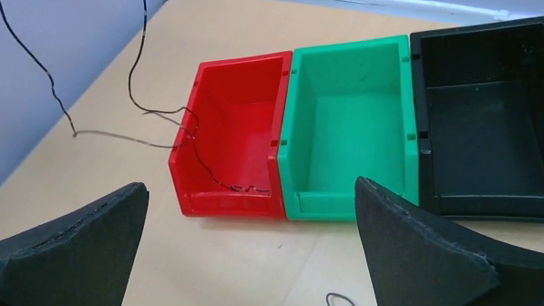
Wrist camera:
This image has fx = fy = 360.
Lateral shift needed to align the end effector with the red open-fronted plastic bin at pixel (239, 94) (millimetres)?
Probably 23 millimetres left.

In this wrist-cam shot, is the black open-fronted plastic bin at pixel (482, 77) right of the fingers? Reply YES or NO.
YES

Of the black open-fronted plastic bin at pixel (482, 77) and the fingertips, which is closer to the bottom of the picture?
The fingertips are nearer the bottom of the picture than the black open-fronted plastic bin at pixel (482, 77).

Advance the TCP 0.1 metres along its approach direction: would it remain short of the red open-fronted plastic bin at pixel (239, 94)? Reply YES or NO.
YES

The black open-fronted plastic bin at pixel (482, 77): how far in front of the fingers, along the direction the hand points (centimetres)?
Looks like 21.2 centimetres.

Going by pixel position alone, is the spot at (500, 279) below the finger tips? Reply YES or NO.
YES.

